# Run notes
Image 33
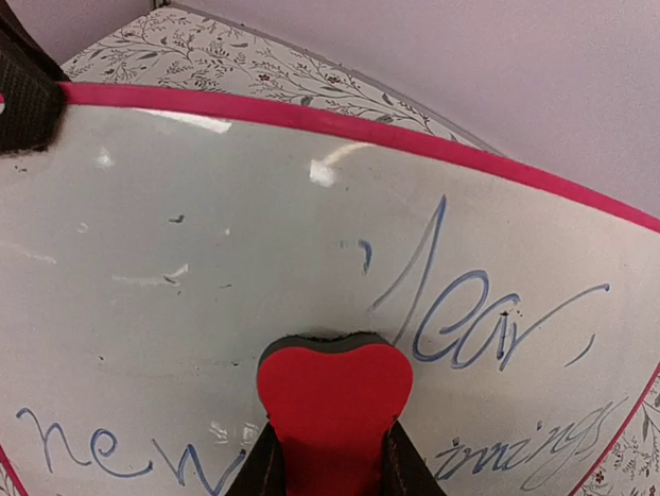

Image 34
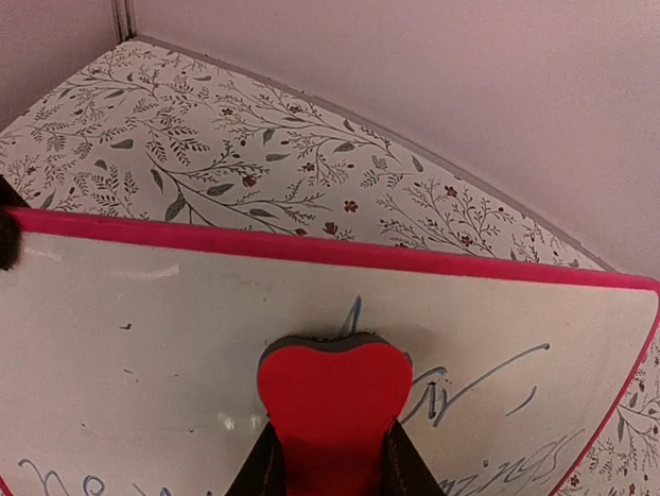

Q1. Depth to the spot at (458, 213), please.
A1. 43.4 cm

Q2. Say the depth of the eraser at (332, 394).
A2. 8.0 cm

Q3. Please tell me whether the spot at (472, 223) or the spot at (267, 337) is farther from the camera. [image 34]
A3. the spot at (472, 223)

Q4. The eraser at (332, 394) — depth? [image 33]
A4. 7.9 cm

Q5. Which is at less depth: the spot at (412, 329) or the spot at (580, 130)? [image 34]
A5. the spot at (412, 329)

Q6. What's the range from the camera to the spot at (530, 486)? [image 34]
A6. 14.2 cm

